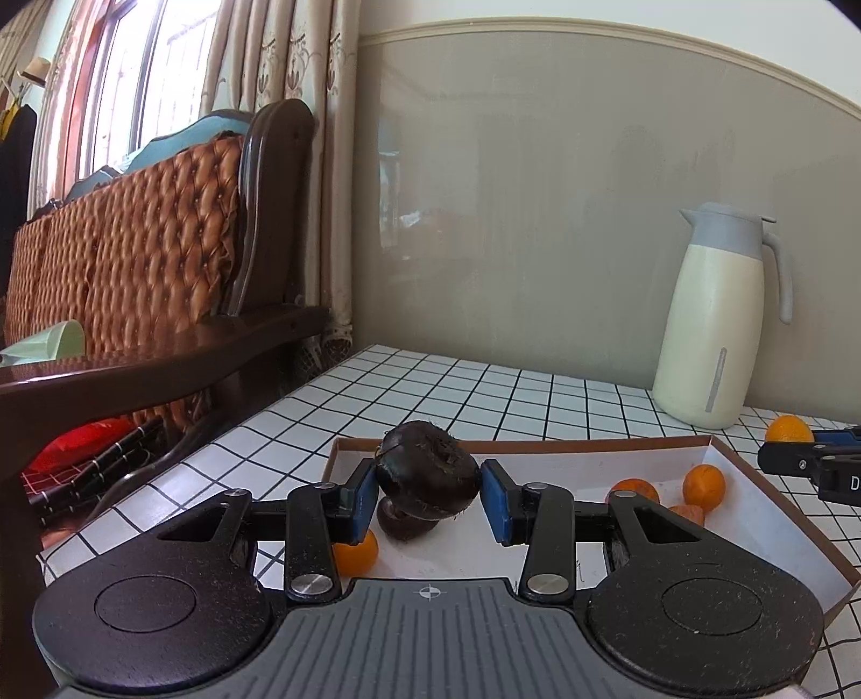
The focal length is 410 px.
If the dark round fruit near [423, 469] and the cream thermos jug got mixed up and traded places, where would the cream thermos jug sit relative to the dark round fruit near [423, 469] afterward, left or right?
[a] left
[b] right
[a] left
Pulled directly away from the camera, would the dark round fruit near [423, 469] lead the way ahead of the cream thermos jug?
[a] no
[b] yes
[a] no
Which direction, right or left as seen in the image, should the cream thermos jug be nudged to get it closer to the dark round fruit near [423, 469]?
[a] right
[b] left
[b] left
